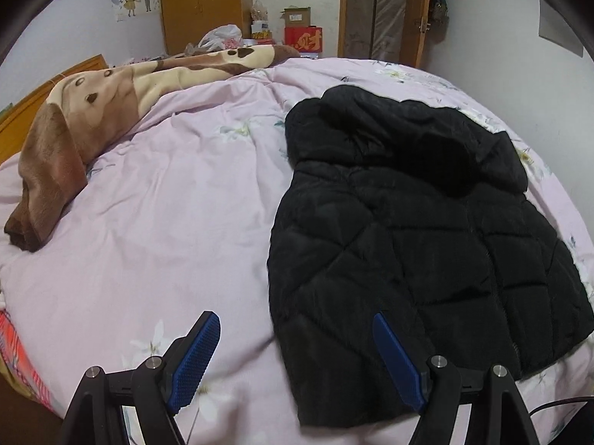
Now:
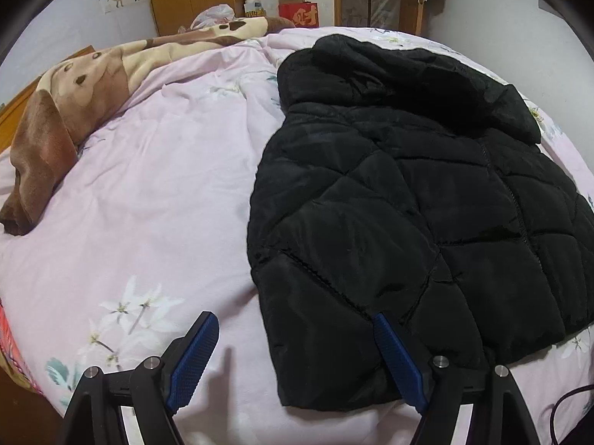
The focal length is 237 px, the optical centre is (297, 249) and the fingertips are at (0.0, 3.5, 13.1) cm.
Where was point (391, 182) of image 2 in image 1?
[383, 253]
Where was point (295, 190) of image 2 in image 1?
[306, 262]
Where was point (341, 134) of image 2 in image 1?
[343, 205]
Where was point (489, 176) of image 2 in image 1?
[468, 241]
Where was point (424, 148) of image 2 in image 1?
[413, 218]
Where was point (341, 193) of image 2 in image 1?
[343, 267]
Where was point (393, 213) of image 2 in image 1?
[383, 282]
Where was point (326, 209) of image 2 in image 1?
[332, 279]
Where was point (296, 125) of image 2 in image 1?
[303, 191]
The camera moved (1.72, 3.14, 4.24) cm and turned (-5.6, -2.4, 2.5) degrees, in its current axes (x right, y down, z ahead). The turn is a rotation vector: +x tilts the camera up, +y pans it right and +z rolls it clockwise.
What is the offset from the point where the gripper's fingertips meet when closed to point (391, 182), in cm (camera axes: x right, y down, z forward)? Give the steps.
In image 1: (383, 253)
Lens distortion: too large to triangulate
Depth by eye ≈ 16.7 cm
Right of the camera ≈ 7.2 cm
Down from the camera ≈ -5.2 cm
From the fingertips = (right, down, depth) − fingertips = (7.2, -5.2, 16.7) − (0.0, 3.5, 13.1) = (7.2, -8.7, 3.6) cm
Between the fingers? no
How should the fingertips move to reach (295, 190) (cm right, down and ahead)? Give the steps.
In image 1: (306, 262)
Lens distortion: small
Without the rotation = (306, 262) rotated by (5.6, 2.4, -2.5) degrees = (316, 238)
Disparity in y = 238 − 190 = 48 px
Pixels from centre = 238 − 249 = -11 px
Depth = (focal length × move down − pixels from centre × move ahead) / disparity = (237 × 3.14 − (-11) × 4.24) / 48 = (744.18 − (-46.64)) / 48 = 790.82 / 48 = 16.5 cm
Right of the camera = (x − centre x) × depth / focal length = (295 − 297) × 16.5 / 237 = -0.1 cm
Down from the camera = (y − centre y) × depth / focal length = (190 − 249) × 16.5 / 237 = -4.1 cm
From the fingertips = (right, down, depth) − fingertips = (-0.1, -4.1, 16.5) − (0.0, 3.5, 13.1) = (-0.1, -7.6, 3.4) cm
Between the fingers? no
